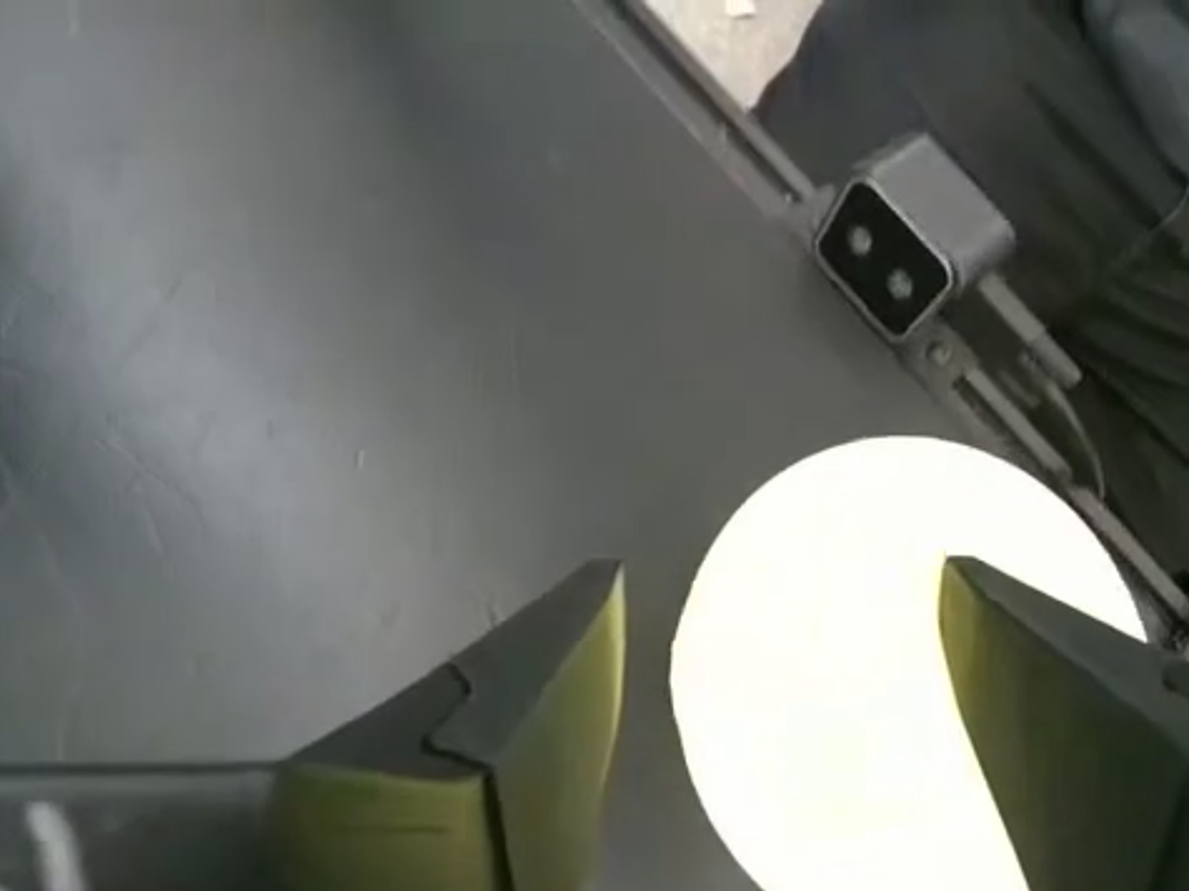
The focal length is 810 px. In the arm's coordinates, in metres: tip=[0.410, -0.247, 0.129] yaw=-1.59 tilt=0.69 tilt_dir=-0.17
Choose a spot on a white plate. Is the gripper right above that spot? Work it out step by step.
White plate: at (894, 656)
Where the gripper would land: (750, 629)
Offset right in the image: about 0.025 m
Offset up in the image: about -0.005 m
Image right, in the arm's axes = (cos(yaw), sin(yaw)) = (cos(-1.59), sin(-1.59)) = (-0.019, -1.000)
Image up, in the arm's axes = (-sin(yaw), cos(yaw)) = (1.000, -0.019)
Move = offset right * image right + offset up * image up = 0.025 * (-0.019, -1.000) + (-0.005) * (1.000, -0.019) = (-0.005, -0.025) m
New position = tip + move = (0.410, -0.247) + (-0.005, -0.025) = (0.405, -0.272) m
Length of the move = sqrt((-0.005)^2 + (-0.025)^2) = 0.025 m
Lined up (within 0.02 m)? 0.025 >= 0.02, so no
